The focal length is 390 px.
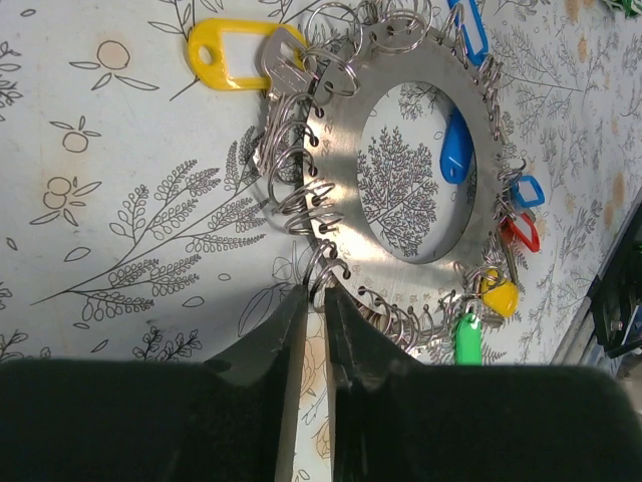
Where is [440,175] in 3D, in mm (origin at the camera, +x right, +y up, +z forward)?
(63, 38, 210)

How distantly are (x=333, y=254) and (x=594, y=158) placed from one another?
1.084 ft

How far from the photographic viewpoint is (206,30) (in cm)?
12.4

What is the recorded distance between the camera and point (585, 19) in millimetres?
330

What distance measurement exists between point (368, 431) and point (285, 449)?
27 millimetres

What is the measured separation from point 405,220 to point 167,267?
4.58 inches

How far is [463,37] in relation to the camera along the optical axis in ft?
0.701

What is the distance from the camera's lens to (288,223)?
0.149 m

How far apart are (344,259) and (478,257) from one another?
0.318 ft

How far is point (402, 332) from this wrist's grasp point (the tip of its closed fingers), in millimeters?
61

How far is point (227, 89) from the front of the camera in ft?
0.427

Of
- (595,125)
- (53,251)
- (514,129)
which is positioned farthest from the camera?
(595,125)

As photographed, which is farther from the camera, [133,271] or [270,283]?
[270,283]

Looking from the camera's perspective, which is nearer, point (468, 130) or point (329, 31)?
point (329, 31)

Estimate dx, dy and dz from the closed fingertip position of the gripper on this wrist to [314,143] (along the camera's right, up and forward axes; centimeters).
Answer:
(0.0, 5.8, 0.1)

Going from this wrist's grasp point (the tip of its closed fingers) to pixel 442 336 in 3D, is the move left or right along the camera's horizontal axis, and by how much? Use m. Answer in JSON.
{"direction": "right", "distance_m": 0.070}

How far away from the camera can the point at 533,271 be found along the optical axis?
28.8 centimetres

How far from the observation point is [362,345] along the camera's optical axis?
88mm

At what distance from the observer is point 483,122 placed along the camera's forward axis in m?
0.217

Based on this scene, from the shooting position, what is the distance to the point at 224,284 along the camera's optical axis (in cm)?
13.5

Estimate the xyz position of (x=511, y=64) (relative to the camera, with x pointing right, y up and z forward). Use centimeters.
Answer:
(12.3, 11.9, 25.3)

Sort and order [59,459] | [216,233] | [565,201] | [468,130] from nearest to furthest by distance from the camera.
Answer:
[59,459] → [216,233] → [468,130] → [565,201]

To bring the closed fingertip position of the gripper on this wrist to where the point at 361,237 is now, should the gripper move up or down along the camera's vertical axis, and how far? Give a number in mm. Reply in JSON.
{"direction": "up", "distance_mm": 22}

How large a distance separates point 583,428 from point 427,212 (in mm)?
180

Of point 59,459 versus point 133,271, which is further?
point 133,271

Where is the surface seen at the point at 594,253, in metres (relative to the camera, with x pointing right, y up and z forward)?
(0.260, -0.007, 0.370)

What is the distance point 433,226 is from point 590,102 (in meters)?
0.257
